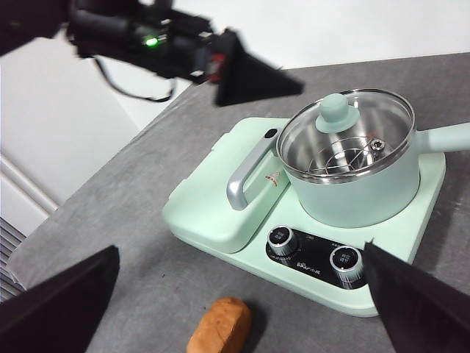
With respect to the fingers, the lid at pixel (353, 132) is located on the right.
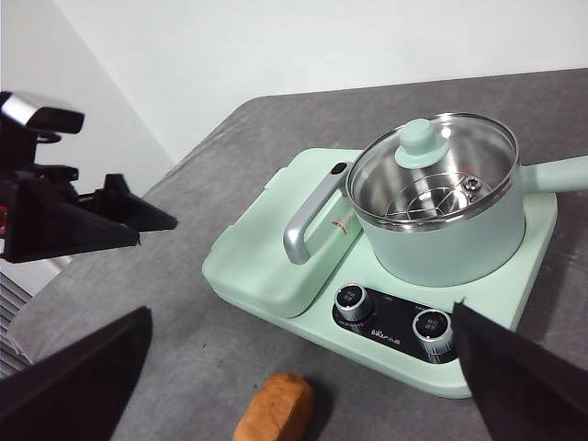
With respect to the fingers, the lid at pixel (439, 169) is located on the right.
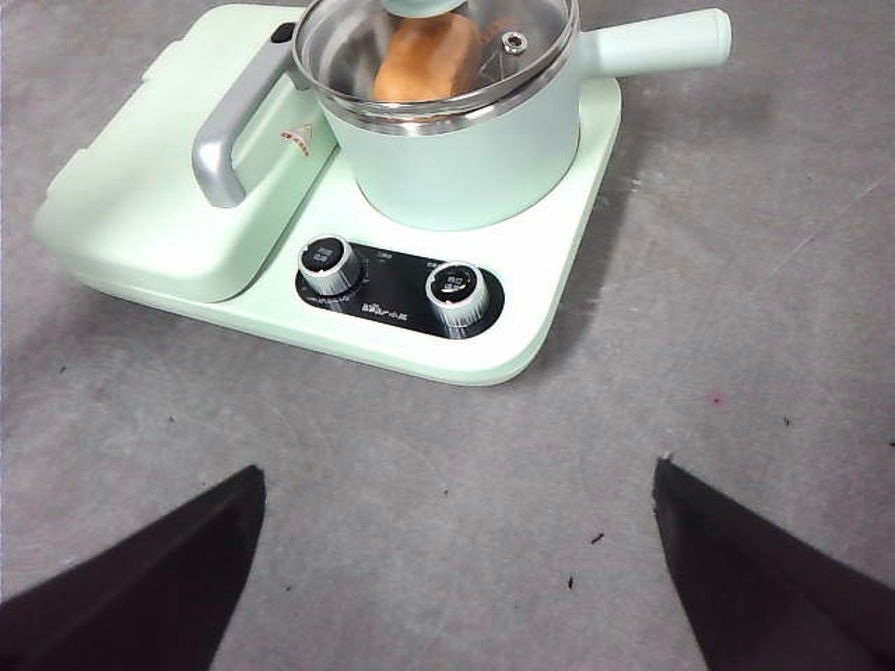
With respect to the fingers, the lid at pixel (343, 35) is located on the left.
